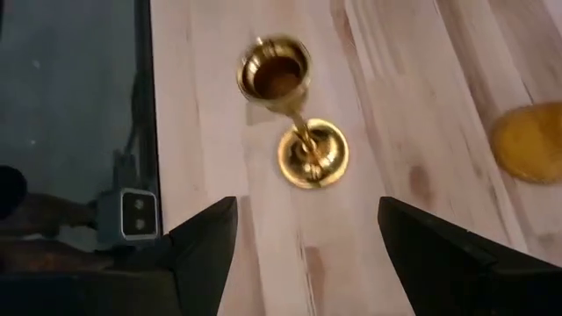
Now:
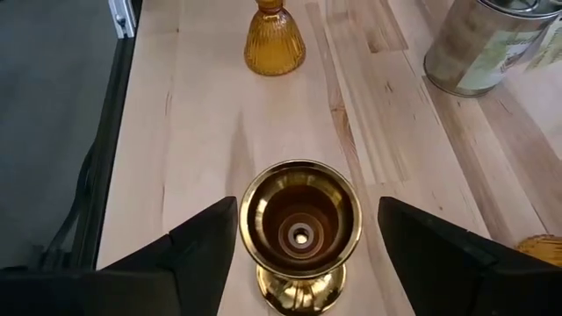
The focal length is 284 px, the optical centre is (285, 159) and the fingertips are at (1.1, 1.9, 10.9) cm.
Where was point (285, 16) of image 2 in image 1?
out of view
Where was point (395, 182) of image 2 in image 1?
[393, 77]
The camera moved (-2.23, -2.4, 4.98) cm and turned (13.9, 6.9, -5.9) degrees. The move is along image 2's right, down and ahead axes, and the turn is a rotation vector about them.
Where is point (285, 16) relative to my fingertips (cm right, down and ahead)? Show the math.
Same point in image 1: out of view, so can't triangulate
Depth ≈ 28.8 cm
Right of the camera = (x - centre x) × depth / focal length = (285 - 285) × 28.8 / 284 = 0.0 cm
Down from the camera = (y - centre y) × depth / focal length = (16 - 159) × 28.8 / 284 = -14.5 cm
From the fingertips = (right, down, depth) - fingertips = (0.0, -14.5, 28.8) - (1.1, 1.9, 10.9) = (-1.1, -16.4, 17.9) cm
Would closing now pinch that exact spot? no
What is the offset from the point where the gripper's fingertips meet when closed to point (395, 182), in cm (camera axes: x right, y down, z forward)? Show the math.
Same point in image 1: (393, 77)
Lens distortion: small
Without the rotation = (393, 77) rotated by (-13.9, -6.9, 5.9) degrees = (356, 159)
Shift in x = 356 - 395 = -39 px
Pixels from centre = 356 - 285 = 71 px
Depth = (focal length × move right - pixels from centre × move ahead) / shift = (284 × (-2.23) - 71 × 4.98) / (-39) = (-633.32 - 353.58) / (-39) = -986.9 / (-39) = 25.3 cm
Right of the camera = (x - centre x) × depth / focal length = (395 - 285) × 25.3 / 284 = 9.8 cm
Down from the camera = (y - centre y) × depth / focal length = (182 - 159) × 25.3 / 284 = 2.0 cm
From the fingertips = (right, down, depth) - fingertips = (9.8, 2.0, 25.3) - (1.1, 1.9, 10.9) = (8.7, 0.1, 14.4) cm
Would closing now pinch that exact spot? no
